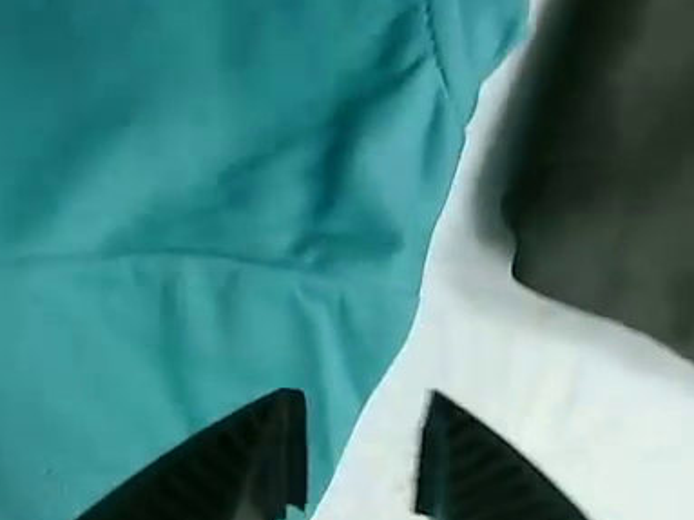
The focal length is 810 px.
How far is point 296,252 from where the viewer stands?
0.769 ft

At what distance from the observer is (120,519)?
0.328ft

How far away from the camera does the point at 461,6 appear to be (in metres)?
0.234

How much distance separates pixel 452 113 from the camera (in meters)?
0.235

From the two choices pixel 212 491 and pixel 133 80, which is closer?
pixel 212 491

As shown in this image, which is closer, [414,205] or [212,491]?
[212,491]

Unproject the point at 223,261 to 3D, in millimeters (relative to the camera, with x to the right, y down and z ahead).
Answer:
(-35, 1, 234)

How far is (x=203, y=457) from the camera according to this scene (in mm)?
114

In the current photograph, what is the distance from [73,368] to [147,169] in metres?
0.061

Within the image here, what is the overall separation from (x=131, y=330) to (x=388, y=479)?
0.089 metres

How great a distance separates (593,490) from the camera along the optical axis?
254 mm

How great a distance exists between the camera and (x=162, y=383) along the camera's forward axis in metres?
0.237

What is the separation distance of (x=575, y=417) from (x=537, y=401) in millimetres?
13

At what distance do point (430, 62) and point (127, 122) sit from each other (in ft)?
0.282

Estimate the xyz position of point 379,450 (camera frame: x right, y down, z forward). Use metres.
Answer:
(0.010, 0.058, 0.246)

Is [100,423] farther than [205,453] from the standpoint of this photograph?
Yes

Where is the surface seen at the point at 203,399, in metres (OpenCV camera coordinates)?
(-0.042, 0.041, 0.239)

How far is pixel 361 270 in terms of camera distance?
235 millimetres

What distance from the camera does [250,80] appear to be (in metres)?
0.233

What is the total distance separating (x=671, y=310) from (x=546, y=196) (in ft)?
0.164

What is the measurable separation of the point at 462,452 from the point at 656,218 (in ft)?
0.436
